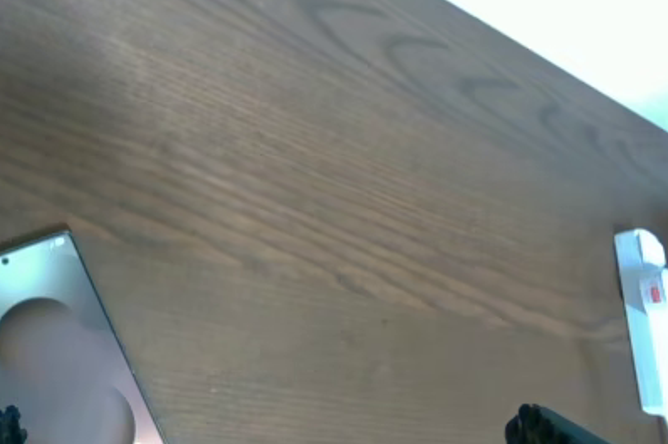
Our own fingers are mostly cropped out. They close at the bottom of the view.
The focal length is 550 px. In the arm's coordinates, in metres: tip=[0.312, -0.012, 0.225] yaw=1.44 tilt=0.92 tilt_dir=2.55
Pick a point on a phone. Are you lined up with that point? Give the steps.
Phone: at (27, 324)
Spot straight below the gripper: (37, 432)
Error right in the picture ≈ -0.013 m
Error up in the picture ≈ 0.054 m
Picture right, in the arm's axes = (cos(yaw), sin(yaw)) = (cos(1.44), sin(1.44)) = (0.130, 0.991)
Picture up, in the arm's axes = (-sin(yaw), cos(yaw)) = (-0.991, 0.130)
Move = error right × picture right + error up × picture up = -0.013 × (0.130, 0.991) + 0.054 × (-0.991, 0.130) = (-0.055, -0.006) m
Goal = tip + move = (0.312, -0.012) + (-0.055, -0.006) = (0.257, -0.018) m
Length of the move = √((-0.055)² + (-0.006)²) = 0.055 m
Lined up (within 0.02 m)? 0.055 ≥ 0.02, so no
